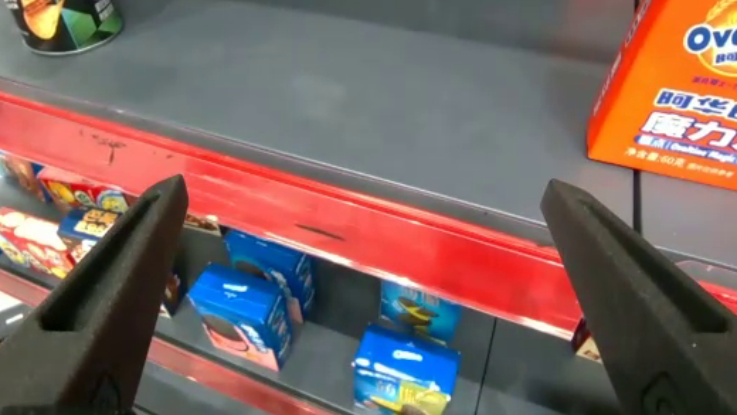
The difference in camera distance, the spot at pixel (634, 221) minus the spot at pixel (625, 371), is 10.4 centimetres.
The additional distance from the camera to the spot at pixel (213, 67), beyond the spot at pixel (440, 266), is 6.5 centimetres.
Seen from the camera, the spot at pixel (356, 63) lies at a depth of 27.4 centimetres.
